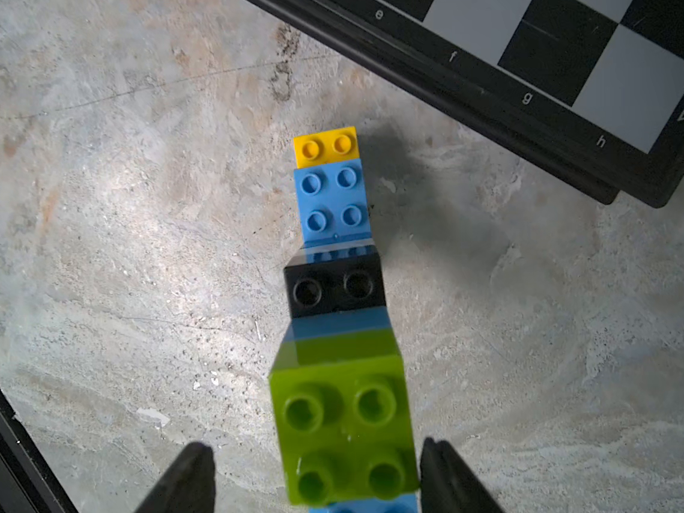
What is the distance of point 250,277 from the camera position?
25.1 cm

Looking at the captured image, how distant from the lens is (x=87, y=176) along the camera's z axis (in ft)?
0.78

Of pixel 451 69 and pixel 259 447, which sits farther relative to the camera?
pixel 259 447

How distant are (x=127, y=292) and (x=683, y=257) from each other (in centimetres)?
33.4

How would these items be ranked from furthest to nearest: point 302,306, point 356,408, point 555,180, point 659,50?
1. point 555,180
2. point 659,50
3. point 302,306
4. point 356,408

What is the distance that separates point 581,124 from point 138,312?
27.4 cm

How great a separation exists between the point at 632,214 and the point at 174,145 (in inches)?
10.59

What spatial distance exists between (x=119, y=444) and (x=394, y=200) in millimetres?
239

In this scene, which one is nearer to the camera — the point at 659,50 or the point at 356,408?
the point at 356,408

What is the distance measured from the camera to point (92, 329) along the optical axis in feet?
0.84

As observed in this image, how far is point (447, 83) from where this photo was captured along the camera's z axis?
218 mm

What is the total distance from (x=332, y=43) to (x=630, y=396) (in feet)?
0.87

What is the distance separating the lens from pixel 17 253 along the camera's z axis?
0.807 feet

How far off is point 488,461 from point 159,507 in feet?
0.82

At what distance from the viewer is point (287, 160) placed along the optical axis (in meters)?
0.24

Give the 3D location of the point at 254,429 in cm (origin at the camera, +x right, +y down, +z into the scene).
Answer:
(-5.8, 10.6, 27.0)

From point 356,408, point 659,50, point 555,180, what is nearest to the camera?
point 356,408

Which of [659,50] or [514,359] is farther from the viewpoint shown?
[514,359]

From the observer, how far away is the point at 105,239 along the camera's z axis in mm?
245

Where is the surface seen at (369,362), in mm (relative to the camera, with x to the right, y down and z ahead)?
(6, 22, 95)

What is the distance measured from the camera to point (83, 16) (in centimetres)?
21.9

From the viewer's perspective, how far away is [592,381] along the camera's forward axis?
26.5 cm

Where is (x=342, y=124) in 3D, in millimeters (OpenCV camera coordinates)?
(0, -72, 232)
